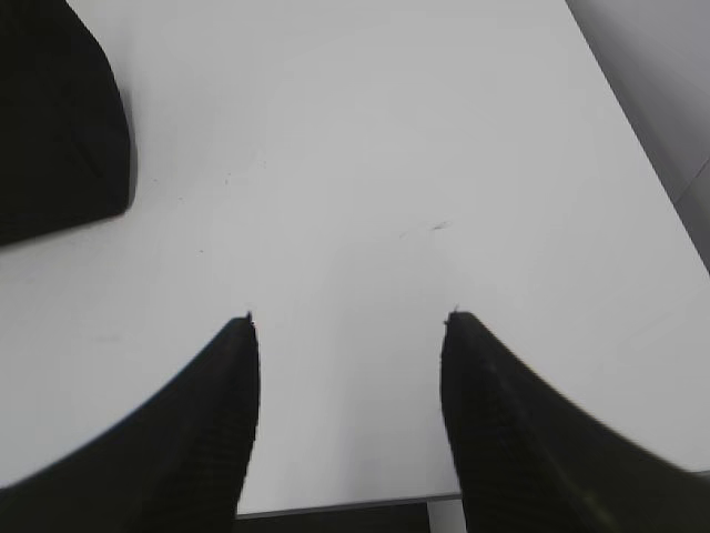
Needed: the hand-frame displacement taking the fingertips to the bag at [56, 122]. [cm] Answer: left: 17.3cm, then up: 0.5cm, then forward: 23.5cm
